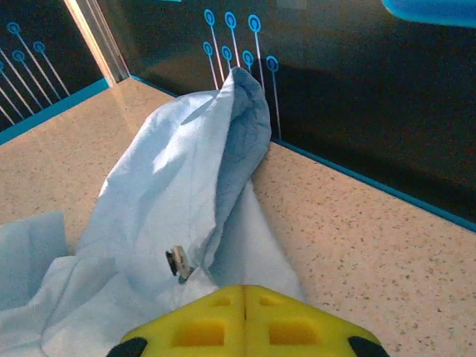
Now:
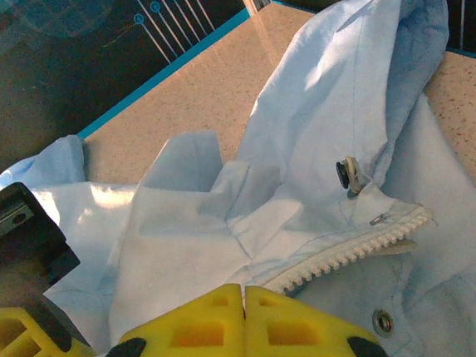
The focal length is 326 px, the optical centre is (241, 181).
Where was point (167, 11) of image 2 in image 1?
[12, 71]
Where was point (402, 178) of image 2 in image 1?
[234, 252]
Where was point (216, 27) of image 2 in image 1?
[71, 93]
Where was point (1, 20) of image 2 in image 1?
out of view
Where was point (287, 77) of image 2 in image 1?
[136, 157]
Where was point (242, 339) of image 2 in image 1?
on the gripper
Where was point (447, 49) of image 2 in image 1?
[270, 140]
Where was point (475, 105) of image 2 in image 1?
[289, 187]
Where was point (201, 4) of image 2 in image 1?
[55, 69]
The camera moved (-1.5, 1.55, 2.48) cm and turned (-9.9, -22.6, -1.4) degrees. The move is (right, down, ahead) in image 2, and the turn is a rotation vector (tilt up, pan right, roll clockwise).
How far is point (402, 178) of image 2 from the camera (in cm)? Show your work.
In image 1: (234, 252)
Lens distortion: small
With the camera's turn undone = (234, 252) rotated by (9.9, 22.6, 1.4) degrees = (366, 198)
Parallax in x = 366 - 402 = -36 px
Pixels from centre = 366 - 241 = 125 px
Depth = (focal length * move right - pixels from centre * move ahead) / parallax = (326 * (-1.5) - 125 * 2.48) / (-36) = (-489 - 310) / (-36) = -799 / (-36) = 22.2 cm
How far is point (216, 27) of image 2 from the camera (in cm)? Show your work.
In image 1: (71, 93)
Lens distortion: small
With the camera's turn undone = (71, 93) rotated by (9.9, 22.6, 1.4) degrees = (210, 40)
Parallax in y = 40 - 27 = 13 px
Pixels from centre = 40 - 181 = -141 px
Depth = (focal length * move down - pixels from centre * move ahead) / parallax = (326 * 1.55 - (-141) * 2.48) / 13 = (505.3 - (-349.68)) / 13 = 854.98 / 13 = 65.8 cm
